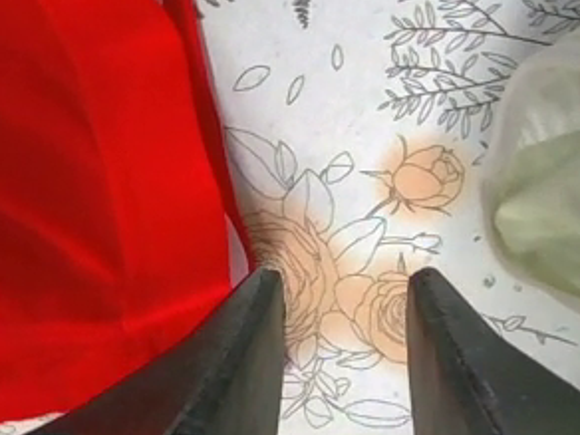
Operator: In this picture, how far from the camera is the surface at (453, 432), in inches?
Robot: 3.4 inches
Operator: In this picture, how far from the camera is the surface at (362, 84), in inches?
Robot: 8.8 inches
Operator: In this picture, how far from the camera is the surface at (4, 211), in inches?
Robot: 10.8 inches
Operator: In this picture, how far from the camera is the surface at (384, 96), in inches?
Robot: 8.7 inches
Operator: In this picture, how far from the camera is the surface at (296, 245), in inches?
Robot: 9.6 inches
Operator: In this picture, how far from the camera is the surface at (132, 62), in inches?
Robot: 9.6 inches
